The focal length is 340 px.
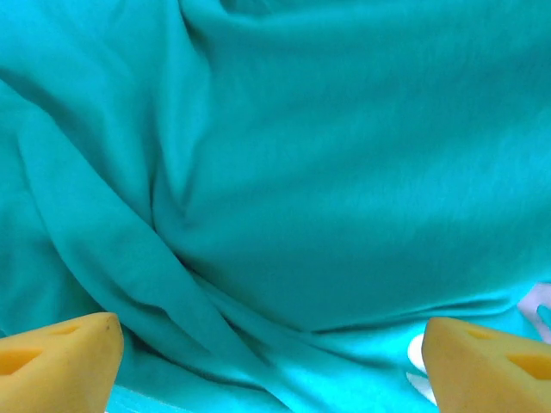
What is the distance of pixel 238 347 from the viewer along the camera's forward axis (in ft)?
0.492

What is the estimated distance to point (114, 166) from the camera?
0.165m

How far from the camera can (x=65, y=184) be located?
0.506 ft

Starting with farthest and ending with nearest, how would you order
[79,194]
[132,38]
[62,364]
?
[132,38] → [79,194] → [62,364]

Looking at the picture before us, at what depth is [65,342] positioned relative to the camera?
2.90 inches

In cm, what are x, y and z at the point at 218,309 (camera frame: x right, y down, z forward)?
(-2.4, 4.6, 15.6)

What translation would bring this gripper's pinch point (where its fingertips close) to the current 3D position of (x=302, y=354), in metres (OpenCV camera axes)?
(0.014, 0.031, 0.058)

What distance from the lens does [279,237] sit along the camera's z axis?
0.522ft

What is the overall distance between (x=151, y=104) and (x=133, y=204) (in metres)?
0.052

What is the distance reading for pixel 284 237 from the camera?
15.9 centimetres

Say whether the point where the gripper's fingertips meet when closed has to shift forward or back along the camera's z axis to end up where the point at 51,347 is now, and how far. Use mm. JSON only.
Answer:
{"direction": "back", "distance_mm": 22}

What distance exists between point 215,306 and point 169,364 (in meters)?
0.034

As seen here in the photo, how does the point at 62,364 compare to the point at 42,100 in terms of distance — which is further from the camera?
the point at 42,100

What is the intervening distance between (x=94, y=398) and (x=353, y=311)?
0.365ft

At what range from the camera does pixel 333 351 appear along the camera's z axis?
6.10 inches

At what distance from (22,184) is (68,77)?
0.057 metres

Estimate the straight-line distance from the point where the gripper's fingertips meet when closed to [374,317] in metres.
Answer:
0.081

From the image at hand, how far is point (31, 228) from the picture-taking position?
0.151 meters

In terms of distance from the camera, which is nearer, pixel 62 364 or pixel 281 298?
pixel 62 364

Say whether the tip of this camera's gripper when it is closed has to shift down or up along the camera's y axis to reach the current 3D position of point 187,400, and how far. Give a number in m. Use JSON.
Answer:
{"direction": "down", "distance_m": 0.052}

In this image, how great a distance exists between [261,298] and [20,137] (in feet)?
0.445

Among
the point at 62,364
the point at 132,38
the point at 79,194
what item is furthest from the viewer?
the point at 132,38

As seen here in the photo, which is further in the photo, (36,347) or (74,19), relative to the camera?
(74,19)

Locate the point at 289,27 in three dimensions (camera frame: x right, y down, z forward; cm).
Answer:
(1.0, -9.1, 16.8)

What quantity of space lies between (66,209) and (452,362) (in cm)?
15.6

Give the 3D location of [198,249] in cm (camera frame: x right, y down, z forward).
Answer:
(-3.3, 1.8, 15.8)

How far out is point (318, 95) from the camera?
0.571 ft
